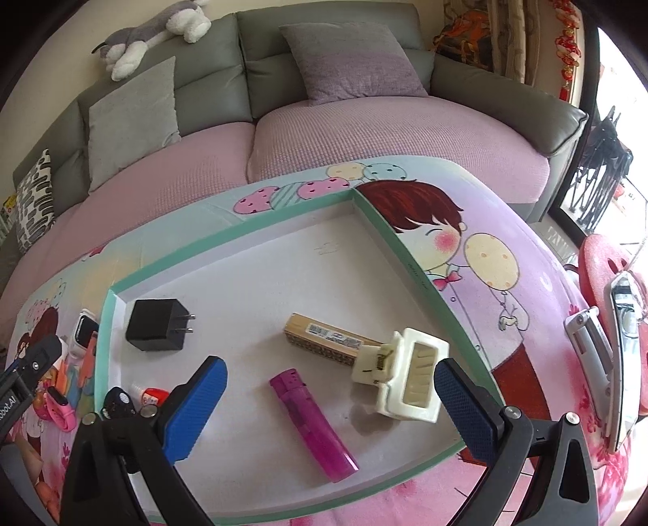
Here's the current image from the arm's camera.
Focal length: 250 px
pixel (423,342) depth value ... 14 cm
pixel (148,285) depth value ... 22 cm
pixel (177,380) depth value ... 17 cm
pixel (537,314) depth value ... 16 cm
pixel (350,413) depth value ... 15 cm
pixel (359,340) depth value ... 15 cm
